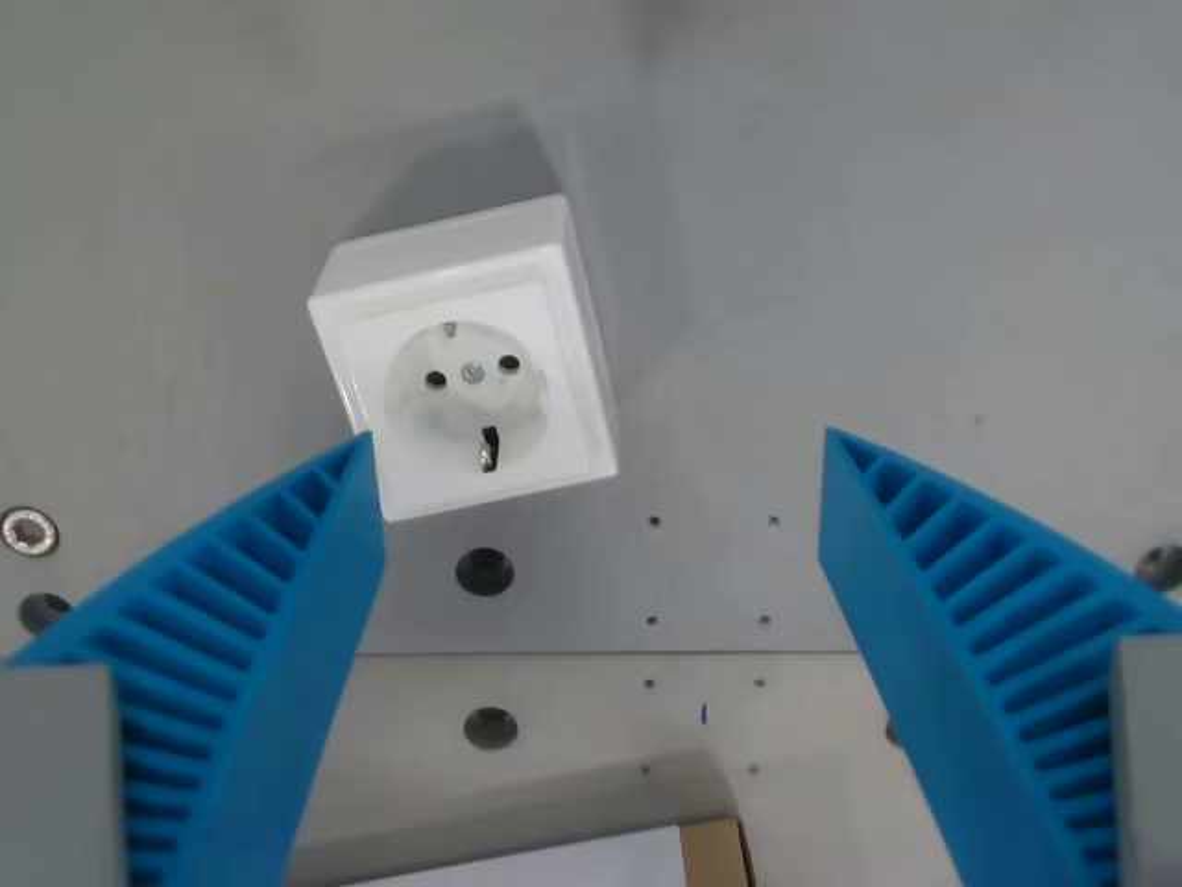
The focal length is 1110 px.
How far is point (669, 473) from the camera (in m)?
0.33
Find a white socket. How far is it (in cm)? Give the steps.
Pixel: (457, 328)
Opposite edges: (432, 225), (493, 499)
Size in pixels = sqrt((493 - 432)**2 + (499 - 225)**2) = 281 px
Real size ~ 7.4 cm
Distance from the camera = focal length * real size / size in pixels = 1110 * 7.4 / 281 = 29.2 cm
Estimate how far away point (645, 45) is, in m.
0.28
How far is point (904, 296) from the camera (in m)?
0.31
